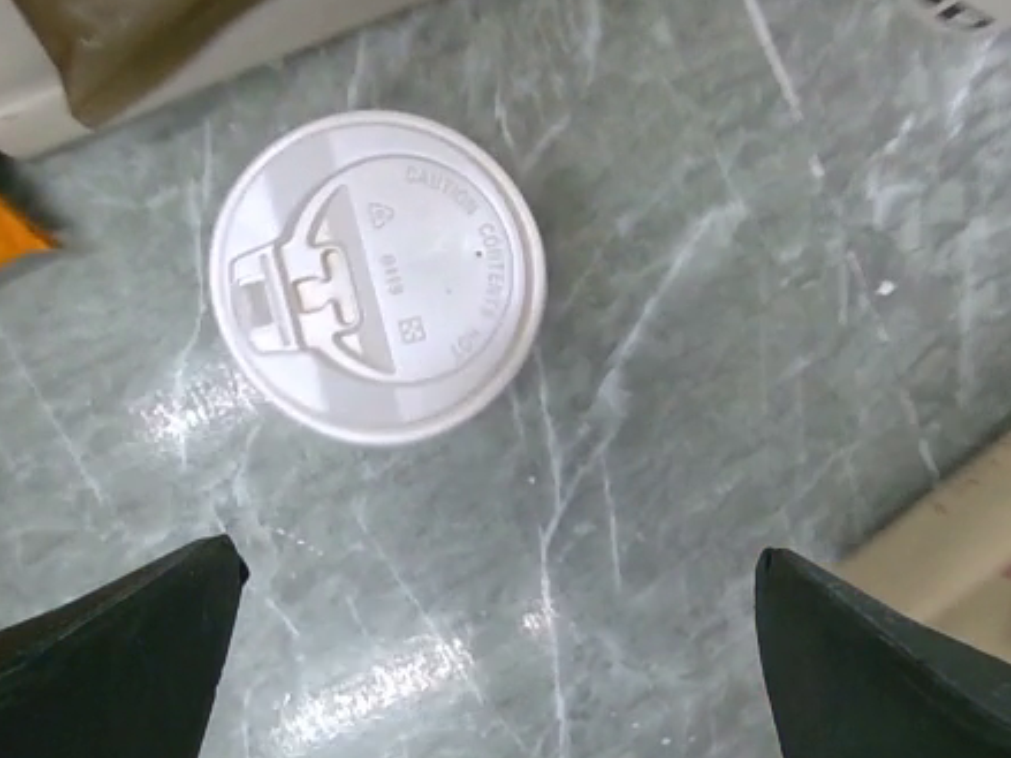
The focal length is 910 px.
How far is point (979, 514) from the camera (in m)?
0.333
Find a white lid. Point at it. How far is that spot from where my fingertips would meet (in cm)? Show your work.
Where the fingertips would meet: pixel (493, 564), depth ≈ 14.9 cm
White lid: pixel (376, 254), depth ≈ 23.6 cm
Forward = object depth - fingertip depth = 23.6 - 14.9 = 8.7 cm
Right of the fingertips ≈ -3.4 cm
Down from the fingertips ≈ -7.1 cm
Straight-line distance = √(forward² + right² + down²) = √(8.7² + (-3.4)² + (-7.1)²) = 11.7 cm
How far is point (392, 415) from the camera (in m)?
0.240
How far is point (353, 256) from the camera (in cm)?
23.6
